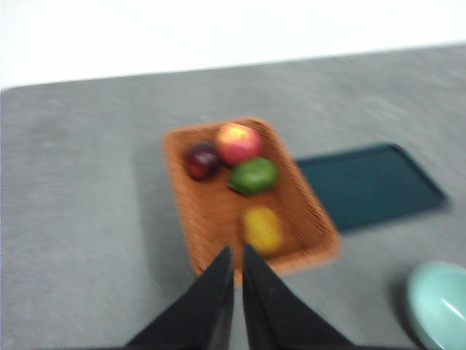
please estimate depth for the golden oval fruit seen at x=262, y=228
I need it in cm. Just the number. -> 44.9
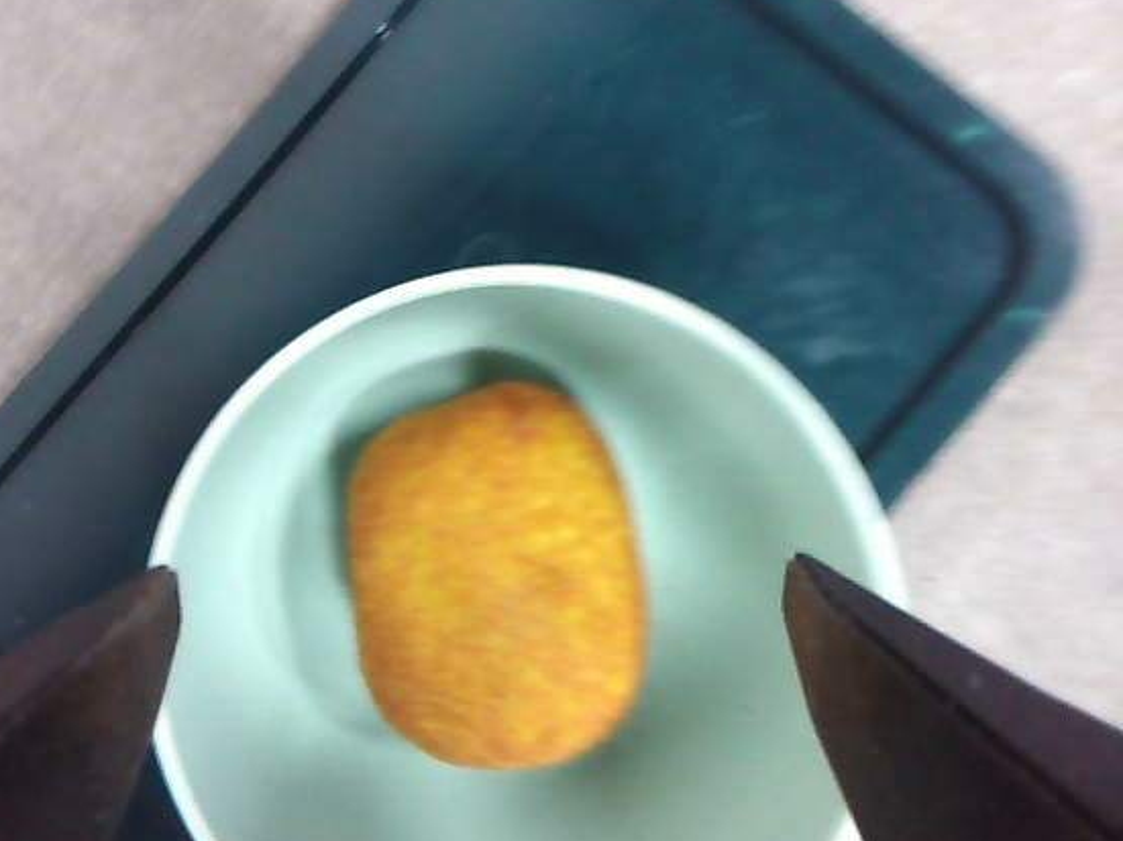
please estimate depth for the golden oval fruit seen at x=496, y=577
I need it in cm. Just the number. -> 16.0
